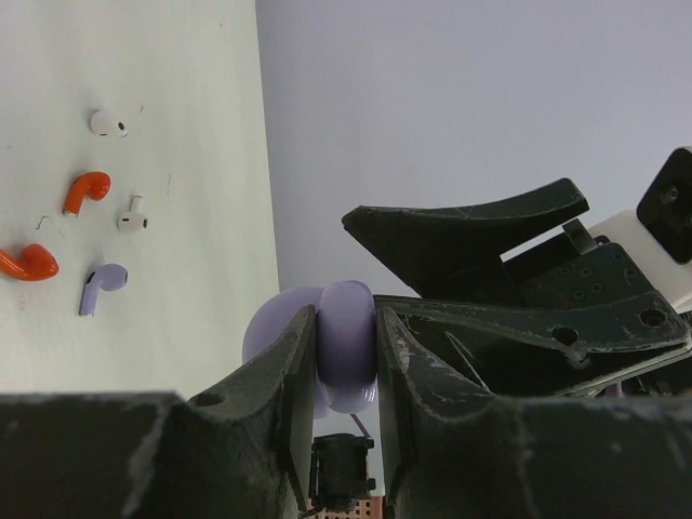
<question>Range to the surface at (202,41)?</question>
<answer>397mm.</answer>
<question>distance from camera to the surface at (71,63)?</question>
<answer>213mm.</answer>
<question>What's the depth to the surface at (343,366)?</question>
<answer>137mm.</answer>
